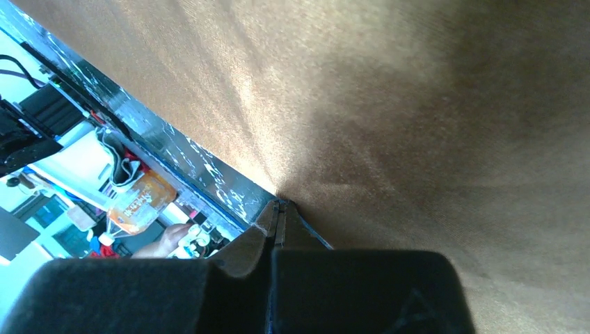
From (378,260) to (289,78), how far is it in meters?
0.053

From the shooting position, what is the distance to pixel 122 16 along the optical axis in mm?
112

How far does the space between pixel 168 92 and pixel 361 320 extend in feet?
0.451

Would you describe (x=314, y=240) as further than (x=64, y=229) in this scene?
No

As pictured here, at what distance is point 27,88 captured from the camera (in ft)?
1.522

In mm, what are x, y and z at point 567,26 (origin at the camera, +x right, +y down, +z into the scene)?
(30, -16, 33)

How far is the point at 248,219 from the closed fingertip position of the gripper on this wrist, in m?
0.158

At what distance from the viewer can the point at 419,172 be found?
6.7cm

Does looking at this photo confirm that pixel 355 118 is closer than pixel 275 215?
Yes

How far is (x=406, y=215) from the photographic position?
0.083 m

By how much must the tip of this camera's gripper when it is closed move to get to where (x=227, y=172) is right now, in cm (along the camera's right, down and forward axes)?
(-3.6, -1.6, 4.8)

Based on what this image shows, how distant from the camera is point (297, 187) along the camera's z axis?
0.395ft

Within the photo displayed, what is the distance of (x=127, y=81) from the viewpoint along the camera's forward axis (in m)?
0.170

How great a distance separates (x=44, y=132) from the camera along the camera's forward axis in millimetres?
397

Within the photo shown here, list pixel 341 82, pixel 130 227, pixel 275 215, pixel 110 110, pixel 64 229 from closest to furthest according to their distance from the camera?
pixel 341 82, pixel 275 215, pixel 110 110, pixel 130 227, pixel 64 229

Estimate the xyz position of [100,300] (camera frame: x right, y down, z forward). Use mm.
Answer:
(-20, 13, 30)

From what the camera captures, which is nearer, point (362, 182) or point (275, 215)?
point (362, 182)

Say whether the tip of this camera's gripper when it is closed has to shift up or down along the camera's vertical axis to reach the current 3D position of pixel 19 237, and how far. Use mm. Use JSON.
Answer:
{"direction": "down", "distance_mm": 181}

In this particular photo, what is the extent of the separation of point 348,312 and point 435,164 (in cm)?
4.3

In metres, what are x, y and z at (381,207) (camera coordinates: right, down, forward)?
(0.026, 0.011, 0.089)

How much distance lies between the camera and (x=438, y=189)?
0.067 metres

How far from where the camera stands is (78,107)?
417mm

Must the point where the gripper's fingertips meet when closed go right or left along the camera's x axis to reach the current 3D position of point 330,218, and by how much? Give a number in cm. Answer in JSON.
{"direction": "right", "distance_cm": 2.2}

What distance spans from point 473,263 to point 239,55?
82mm

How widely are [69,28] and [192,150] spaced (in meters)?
0.098

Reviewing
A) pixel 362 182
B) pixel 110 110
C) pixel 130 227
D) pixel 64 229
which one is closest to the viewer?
pixel 362 182

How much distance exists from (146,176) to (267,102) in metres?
0.731
